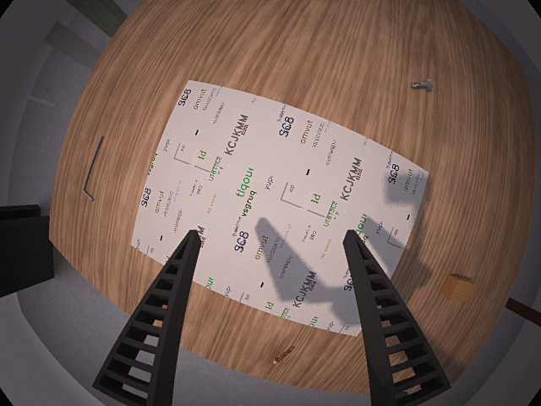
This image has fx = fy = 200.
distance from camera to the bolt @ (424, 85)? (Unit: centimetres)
16.8
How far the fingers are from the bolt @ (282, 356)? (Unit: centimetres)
17.1
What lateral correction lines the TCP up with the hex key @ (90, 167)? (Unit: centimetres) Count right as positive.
-25.5
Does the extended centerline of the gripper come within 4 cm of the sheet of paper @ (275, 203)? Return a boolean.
true
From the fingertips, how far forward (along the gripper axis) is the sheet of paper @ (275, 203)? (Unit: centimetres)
6.1
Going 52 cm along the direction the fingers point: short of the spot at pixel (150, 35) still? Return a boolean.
false
